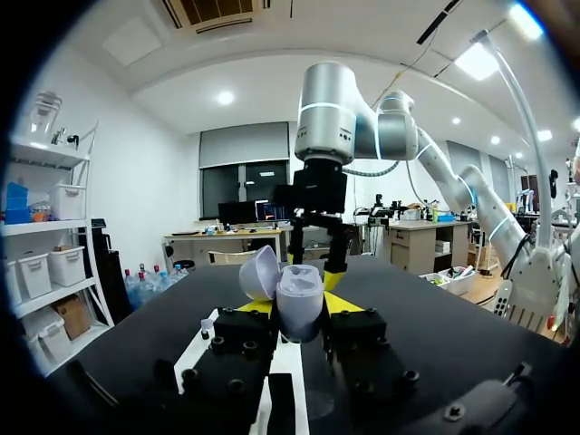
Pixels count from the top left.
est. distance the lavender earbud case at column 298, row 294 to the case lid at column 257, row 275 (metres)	0.024
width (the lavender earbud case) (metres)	0.025
